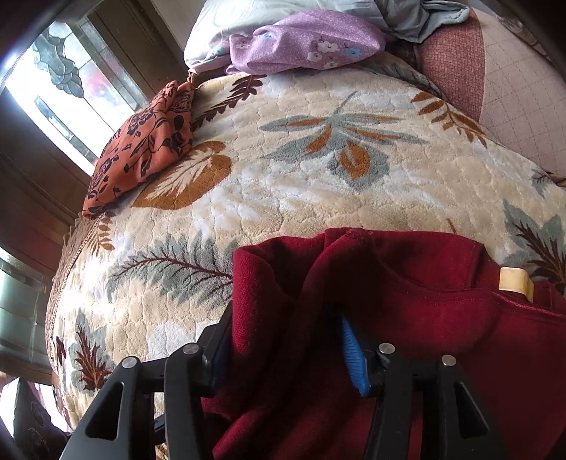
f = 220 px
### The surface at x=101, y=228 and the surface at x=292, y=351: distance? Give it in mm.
roughly 360 millimeters

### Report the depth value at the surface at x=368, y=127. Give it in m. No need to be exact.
roughly 0.19 meters

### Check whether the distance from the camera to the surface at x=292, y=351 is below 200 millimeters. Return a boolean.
true

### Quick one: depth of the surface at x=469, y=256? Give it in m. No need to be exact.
roughly 0.11 meters

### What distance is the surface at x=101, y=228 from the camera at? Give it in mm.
roughly 267 millimeters

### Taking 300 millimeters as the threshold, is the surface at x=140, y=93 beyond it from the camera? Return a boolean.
true

